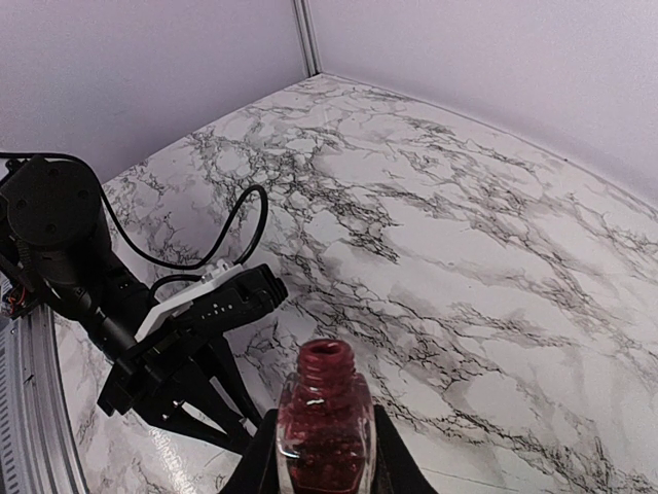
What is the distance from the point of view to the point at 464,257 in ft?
1.139

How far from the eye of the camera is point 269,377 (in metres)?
0.293

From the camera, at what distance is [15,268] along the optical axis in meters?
0.187

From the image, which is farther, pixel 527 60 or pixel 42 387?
pixel 527 60

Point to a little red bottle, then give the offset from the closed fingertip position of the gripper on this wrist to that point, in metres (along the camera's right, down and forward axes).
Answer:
(326, 413), offset (0.000, -0.016, -0.025)

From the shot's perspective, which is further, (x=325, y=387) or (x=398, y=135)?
(x=398, y=135)

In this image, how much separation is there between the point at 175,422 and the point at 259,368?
0.104 meters

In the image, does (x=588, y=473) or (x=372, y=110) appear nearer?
(x=588, y=473)

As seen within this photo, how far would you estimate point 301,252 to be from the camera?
0.392 meters

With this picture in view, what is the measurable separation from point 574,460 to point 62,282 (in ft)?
1.239

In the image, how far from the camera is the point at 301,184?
1.585 feet

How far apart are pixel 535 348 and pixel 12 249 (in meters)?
0.420

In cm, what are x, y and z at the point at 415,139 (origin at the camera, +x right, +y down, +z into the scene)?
(14.8, -16.2, 52.1)

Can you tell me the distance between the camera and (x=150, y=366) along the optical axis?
7.03 inches

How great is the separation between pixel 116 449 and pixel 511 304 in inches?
15.53

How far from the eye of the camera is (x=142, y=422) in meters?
0.272

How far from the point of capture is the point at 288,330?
0.324 m

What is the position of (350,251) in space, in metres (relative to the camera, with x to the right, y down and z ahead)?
(0.032, 0.008, 0.380)
